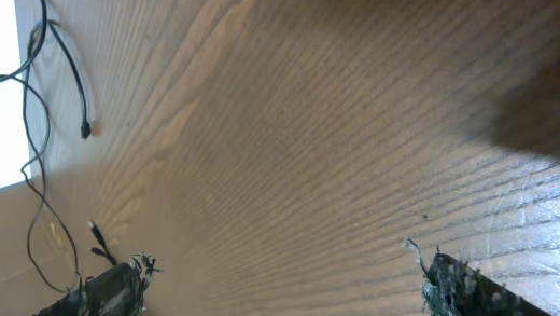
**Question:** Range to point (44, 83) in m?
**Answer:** 0.50 meters

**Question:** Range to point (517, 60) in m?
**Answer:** 0.11 meters

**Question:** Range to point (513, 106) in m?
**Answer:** 0.11 meters

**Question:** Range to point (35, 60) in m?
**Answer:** 0.49 meters

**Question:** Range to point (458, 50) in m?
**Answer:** 0.12 meters

